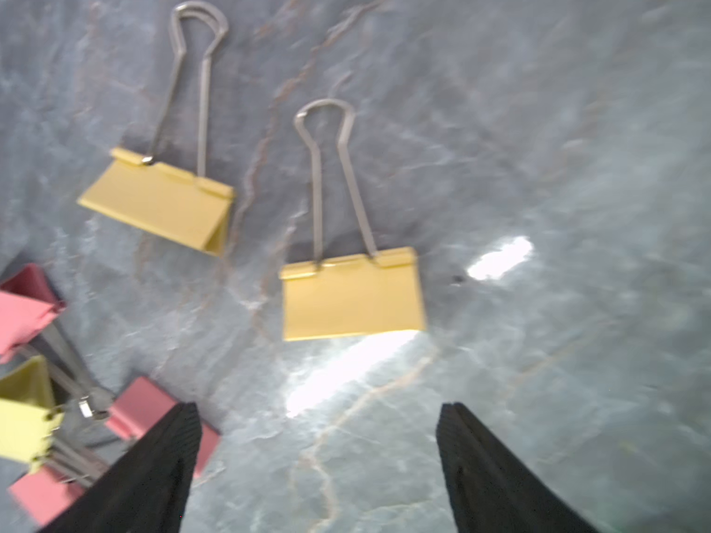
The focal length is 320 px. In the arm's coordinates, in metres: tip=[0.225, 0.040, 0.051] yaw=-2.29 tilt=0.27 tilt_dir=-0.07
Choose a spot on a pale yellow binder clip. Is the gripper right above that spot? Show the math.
Pale yellow binder clip: pixel (358, 294)
Where the gripper would land: (333, 345)
Error right in the image ~ 0.010 m
Error up in the image ~ 0.028 m
Image right, in the arm's axes = (cos(yaw), sin(yaw)) = (cos(-2.29), sin(-2.29)) = (-0.659, -0.752)
Image up, in the arm's axes = (-sin(yaw), cos(yaw)) = (0.752, -0.659)
Move = error right * image right + error up * image up = 0.010 * (-0.659, -0.752) + 0.028 * (0.752, -0.659) = (0.014, -0.026) m
Target = tip + move = (0.225, 0.040) + (0.014, -0.026) = (0.239, 0.014) m
Length of the move = sqrt(0.014**2 + (-0.026)**2) = 0.030 m
Lined up (within 0.02 m)? 0.030 >= 0.02, so no
